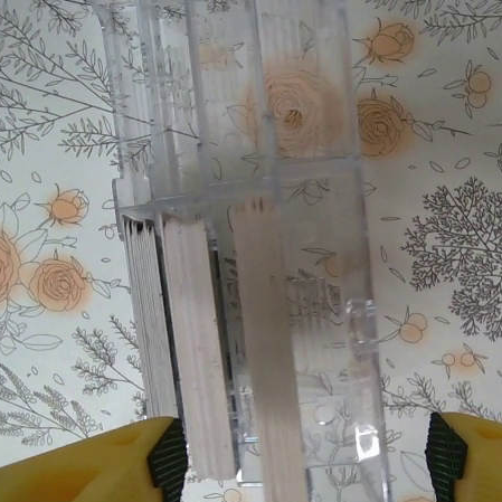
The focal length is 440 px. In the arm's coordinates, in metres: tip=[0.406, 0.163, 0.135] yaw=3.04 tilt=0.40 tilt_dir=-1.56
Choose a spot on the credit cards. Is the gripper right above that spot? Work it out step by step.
Credit cards: at (192, 358)
Spot straight below the gripper: (314, 335)
Gap right in the image: about -0.038 m
Gap up in the image: about 0.006 m (measured parallel to the ground, though from here the point appears below the landing spot)
Image right, in the arm's axes = (cos(yaw), sin(yaw)) = (cos(3.04), sin(3.04)) = (-0.995, 0.101)
Image up, in the arm's axes = (-sin(yaw), cos(yaw)) = (-0.101, -0.995)
Move = gap right * image right + gap up * image up = -0.038 * (-0.995, 0.101) + 0.006 * (-0.101, -0.995) = (0.037, -0.010) m
Goal = tip + move = (0.406, 0.163) + (0.037, -0.010) = (0.443, 0.153) m
Length of the move = sqrt(0.037^2 + (-0.010)^2) = 0.038 m
Lined up (within 0.02 m)? 0.038 >= 0.02, so no
